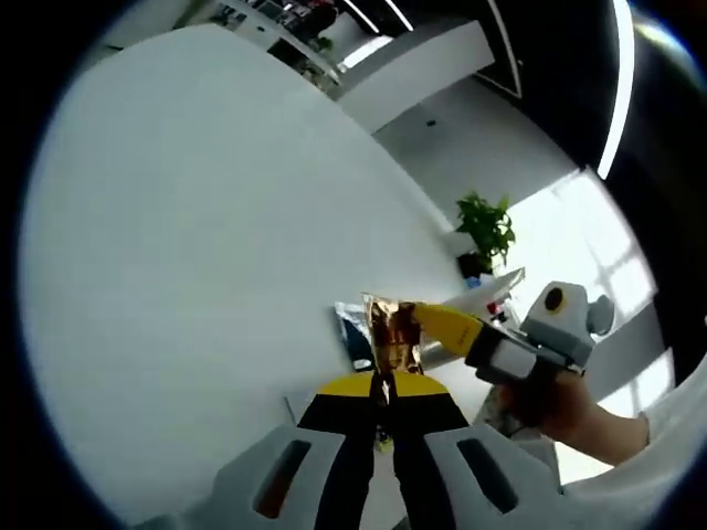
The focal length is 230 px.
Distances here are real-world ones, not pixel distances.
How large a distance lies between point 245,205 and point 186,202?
0.214ft

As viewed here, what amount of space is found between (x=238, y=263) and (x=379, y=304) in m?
0.12

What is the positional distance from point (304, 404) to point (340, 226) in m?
0.24

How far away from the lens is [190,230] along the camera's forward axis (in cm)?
13.5

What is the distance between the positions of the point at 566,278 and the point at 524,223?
752 mm

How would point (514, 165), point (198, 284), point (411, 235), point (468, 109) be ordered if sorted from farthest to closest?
point (468, 109) > point (514, 165) > point (411, 235) > point (198, 284)

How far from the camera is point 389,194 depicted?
25.81 inches

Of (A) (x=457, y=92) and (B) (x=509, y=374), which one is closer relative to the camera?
(B) (x=509, y=374)

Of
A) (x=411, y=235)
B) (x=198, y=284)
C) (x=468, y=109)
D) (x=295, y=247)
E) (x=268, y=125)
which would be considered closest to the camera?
(x=198, y=284)

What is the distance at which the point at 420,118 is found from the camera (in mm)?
2772

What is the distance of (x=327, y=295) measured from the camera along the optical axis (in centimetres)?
23.7

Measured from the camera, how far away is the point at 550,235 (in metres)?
1.95

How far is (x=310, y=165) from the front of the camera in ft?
1.14

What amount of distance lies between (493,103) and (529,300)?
2631mm

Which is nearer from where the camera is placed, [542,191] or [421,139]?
[542,191]

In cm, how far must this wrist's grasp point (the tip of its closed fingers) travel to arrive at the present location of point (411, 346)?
3.5

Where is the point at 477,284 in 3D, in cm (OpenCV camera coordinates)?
(41.8, 5.0, 90.6)

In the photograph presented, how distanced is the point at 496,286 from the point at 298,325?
8.63 inches

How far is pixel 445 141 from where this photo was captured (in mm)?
2607

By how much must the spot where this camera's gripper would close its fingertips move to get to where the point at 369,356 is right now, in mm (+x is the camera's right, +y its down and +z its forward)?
(-5, 38, 112)

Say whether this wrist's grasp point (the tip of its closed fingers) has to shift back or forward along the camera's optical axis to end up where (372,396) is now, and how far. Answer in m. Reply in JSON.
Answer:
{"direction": "back", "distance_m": 0.044}

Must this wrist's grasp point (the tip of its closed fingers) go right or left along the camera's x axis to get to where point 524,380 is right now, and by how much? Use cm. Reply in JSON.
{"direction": "right", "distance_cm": 11.1}

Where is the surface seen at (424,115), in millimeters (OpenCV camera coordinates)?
(684, -2233, 2743)

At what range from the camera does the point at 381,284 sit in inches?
13.66

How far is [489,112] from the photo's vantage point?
2.32 meters

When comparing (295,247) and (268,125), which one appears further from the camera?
(268,125)

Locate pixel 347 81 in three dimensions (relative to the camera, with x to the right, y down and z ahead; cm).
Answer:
(-33.0, -215.3, 197.2)
